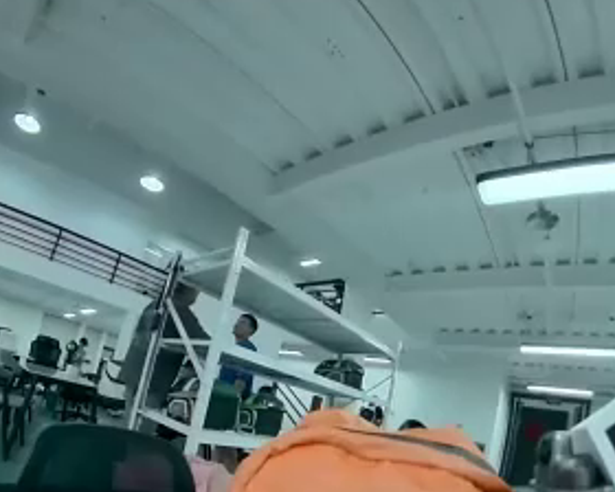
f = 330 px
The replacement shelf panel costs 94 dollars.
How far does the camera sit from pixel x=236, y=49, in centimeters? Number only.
168
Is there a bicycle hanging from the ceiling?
No, there is no bicycle hanging from the ceiling.
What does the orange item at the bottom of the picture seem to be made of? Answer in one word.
Fabric
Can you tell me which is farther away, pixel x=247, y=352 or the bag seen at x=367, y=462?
pixel x=247, y=352
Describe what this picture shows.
It is a tilted view of a large indoor workspace with a white ceiling and bright lights, a shelving rack holding various items, people near the rack, a dark chair back and a bright orange item in the foreground.
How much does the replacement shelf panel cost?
The replacement shelf panel costs 94 dollars.
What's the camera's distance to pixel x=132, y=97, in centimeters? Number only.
180
